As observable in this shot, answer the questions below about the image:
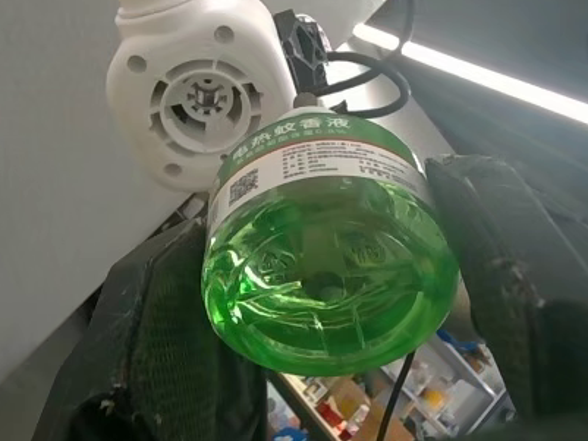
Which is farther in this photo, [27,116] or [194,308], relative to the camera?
[27,116]

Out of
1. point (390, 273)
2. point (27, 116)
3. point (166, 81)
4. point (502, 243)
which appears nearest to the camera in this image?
point (502, 243)

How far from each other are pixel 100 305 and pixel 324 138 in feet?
0.156

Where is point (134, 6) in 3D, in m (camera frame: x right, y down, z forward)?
(-0.044, -0.060, 0.155)

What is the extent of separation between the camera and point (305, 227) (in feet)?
0.318

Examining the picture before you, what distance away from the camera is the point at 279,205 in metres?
0.094

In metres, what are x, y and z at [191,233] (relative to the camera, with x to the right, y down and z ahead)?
(-0.019, 0.002, 0.105)

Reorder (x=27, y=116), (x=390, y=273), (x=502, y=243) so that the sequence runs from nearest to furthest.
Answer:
1. (x=502, y=243)
2. (x=390, y=273)
3. (x=27, y=116)

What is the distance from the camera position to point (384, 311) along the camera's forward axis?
105mm

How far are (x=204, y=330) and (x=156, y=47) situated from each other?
0.091m

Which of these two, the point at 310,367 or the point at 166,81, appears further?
the point at 166,81

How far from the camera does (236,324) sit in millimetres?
101

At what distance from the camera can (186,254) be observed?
100mm

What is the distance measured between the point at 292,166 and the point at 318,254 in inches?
0.62

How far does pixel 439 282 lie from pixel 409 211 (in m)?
0.014

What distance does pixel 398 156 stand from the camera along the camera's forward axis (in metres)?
0.105

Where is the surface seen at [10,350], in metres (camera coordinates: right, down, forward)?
(-0.356, 0.164, 0.725)

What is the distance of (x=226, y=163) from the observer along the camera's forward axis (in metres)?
0.116

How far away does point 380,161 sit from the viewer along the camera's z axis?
100 mm

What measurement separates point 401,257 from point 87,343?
5.2 cm

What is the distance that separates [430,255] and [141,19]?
0.104 m

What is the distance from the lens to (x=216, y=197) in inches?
4.30
